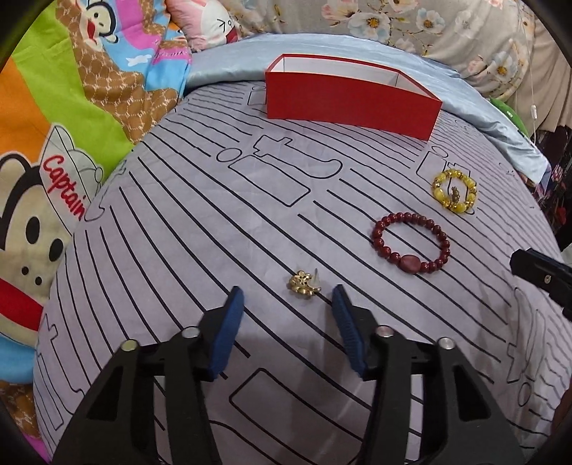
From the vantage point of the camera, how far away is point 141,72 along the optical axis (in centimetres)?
28.1

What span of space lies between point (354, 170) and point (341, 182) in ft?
0.07

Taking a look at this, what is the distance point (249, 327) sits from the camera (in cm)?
11.6

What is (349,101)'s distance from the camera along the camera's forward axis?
22.4 cm

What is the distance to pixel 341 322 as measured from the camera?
3.98 inches

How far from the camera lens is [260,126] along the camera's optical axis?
0.800ft

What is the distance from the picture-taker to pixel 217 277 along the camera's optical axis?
134 mm

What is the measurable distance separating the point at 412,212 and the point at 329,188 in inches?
3.02

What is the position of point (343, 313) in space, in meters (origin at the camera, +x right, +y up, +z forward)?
(0.027, -0.038, 0.096)

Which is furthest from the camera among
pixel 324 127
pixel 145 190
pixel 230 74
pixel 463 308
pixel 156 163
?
pixel 230 74

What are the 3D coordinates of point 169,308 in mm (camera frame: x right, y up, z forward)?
(-74, -48, 120)

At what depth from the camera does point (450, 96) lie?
1.200 feet

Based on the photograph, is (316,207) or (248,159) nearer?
(316,207)

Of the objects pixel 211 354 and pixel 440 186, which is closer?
pixel 211 354

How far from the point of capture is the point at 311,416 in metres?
0.08

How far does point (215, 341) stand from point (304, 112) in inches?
10.32

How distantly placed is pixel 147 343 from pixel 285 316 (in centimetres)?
9.0

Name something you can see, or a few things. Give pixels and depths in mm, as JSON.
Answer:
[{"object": "open red cardboard box", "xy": [352, 102], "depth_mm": 225}]
